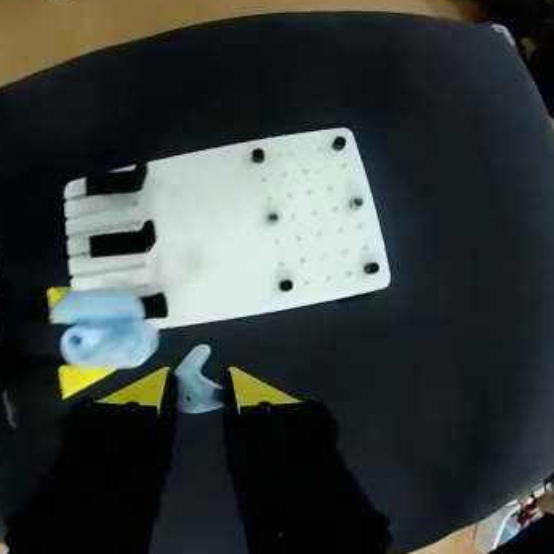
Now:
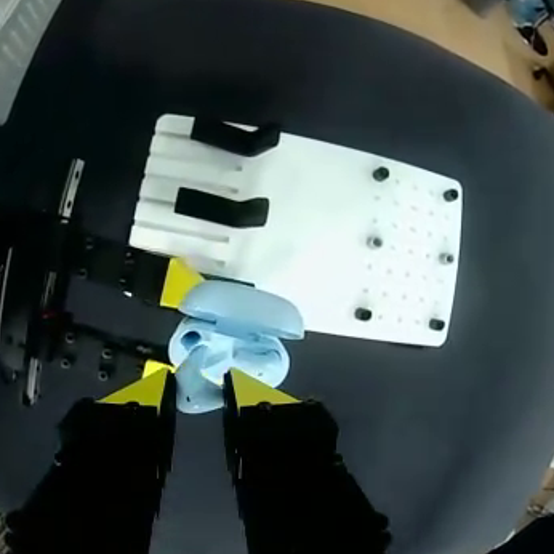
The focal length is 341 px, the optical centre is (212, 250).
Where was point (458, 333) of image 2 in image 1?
[402, 268]
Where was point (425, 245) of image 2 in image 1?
[328, 200]
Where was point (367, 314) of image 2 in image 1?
[290, 284]
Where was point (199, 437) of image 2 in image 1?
[184, 441]
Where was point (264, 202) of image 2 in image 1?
[150, 224]
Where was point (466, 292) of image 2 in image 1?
[394, 225]
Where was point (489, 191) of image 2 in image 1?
[380, 121]
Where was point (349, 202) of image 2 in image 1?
[237, 192]
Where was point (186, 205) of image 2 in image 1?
[99, 249]
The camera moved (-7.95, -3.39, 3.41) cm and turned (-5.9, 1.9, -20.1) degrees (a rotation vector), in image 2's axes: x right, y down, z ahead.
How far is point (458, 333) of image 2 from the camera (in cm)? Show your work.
Match in image 1: (402, 268)
Lens distortion: too large to triangulate
Depth by eye ≈ 25.9 cm
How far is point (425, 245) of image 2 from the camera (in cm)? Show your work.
Match in image 1: (328, 200)
Lens distortion: too large to triangulate
Depth by eye ≈ 26.3 cm
